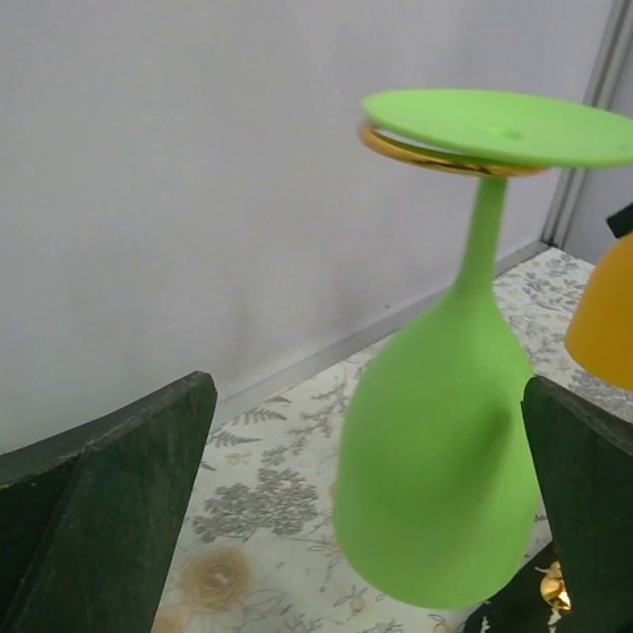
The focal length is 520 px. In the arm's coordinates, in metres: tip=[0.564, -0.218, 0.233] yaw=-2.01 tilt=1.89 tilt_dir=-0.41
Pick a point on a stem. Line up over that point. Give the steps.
Stem: at (475, 276)
Going straight down, the gripper lands at: (350, 494)
Gap right in the image ≈ 0.031 m
Gap up in the image ≈ 0.022 m
Image right, in the arm's axes = (cos(yaw), sin(yaw)) = (cos(-2.01), sin(-2.01)) = (-0.425, -0.905)
Image up, in the arm's axes = (-sin(yaw), cos(yaw)) = (0.905, -0.425)
Move = gap right × image right + gap up × image up = 0.031 × (-0.425, -0.905) + 0.022 × (0.905, -0.425) = (0.007, -0.037) m
New position = tip + move = (0.564, -0.218) + (0.007, -0.037) = (0.571, -0.255) m
Distance to move = √(0.007² + (-0.037)²) = 0.038 m
Lined up before moving (within 0.02 m)? 0.038 ≥ 0.02, so no
